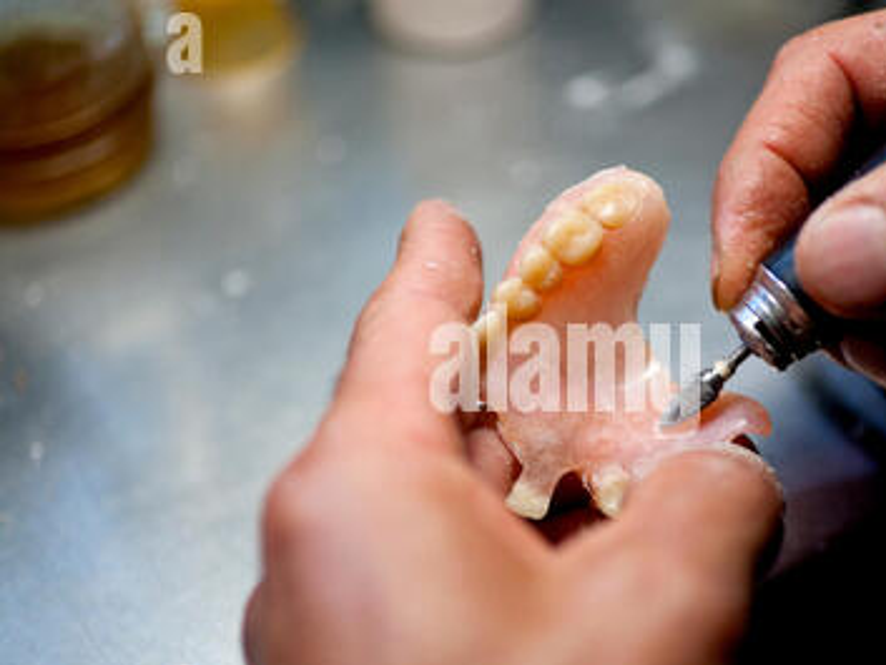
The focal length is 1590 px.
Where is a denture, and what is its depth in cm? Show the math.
Position in the image: (608, 292)
Opposite edges: (583, 181), (606, 513)
Apparent span = sqrt((606 - 583)^2 + (513 - 181)^2) = 333 px
Actual span ≈ 5.9 cm
Distance from the camera = focal length * actual span / apparent span = 1590 * 5.9 / 333 = 28.2 cm
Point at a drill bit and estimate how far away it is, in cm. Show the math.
Position in the image: (704, 390)
Opposite edges: (663, 425), (746, 347)
Apparent span = sqrt((746 - 663)^2 + (425 - 347)^2) = 114 px
Actual span ≈ 2.0 cm
Distance from the camera = focal length * actual span / apparent span = 1590 * 2.0 / 114 = 27.9 cm
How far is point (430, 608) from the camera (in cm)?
21.0
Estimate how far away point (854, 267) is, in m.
0.247
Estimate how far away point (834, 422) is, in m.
0.339
